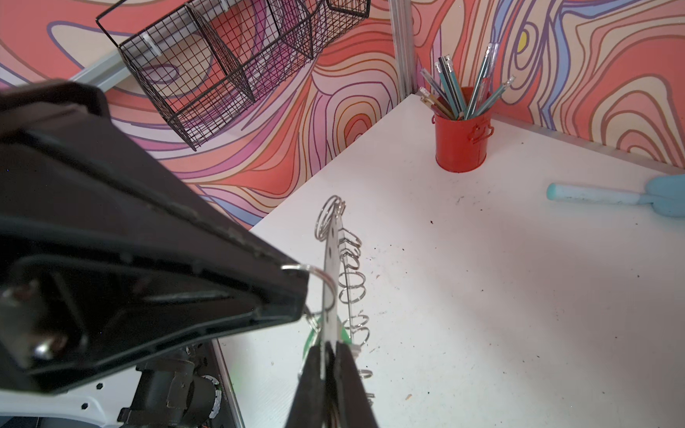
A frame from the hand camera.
**Question:** What's the depth to pixel (31, 426)? Answer in a sentence.
**Answer:** The range from the camera to pixel (31, 426) is 456 millimetres.

**Question:** If you measured straight from pixel (407, 411) to pixel (485, 299) with a ruler, what would you get? Answer in a sentence.
**Answer:** Pixel (407, 411) and pixel (485, 299) are 179 millimetres apart.

**Question:** I need the actual distance from pixel (461, 19) to pixel (508, 184), not the on-screen one. Answer in a sentence.
**Answer:** The segment joining pixel (461, 19) and pixel (508, 184) has a length of 340 millimetres.

**Question:** Is pixel (362, 142) more in the foreground than pixel (407, 411)?
**Answer:** no

**Question:** Give me the depth of pixel (508, 184). Answer in a sentence.
**Answer:** The scene depth at pixel (508, 184) is 487 millimetres.

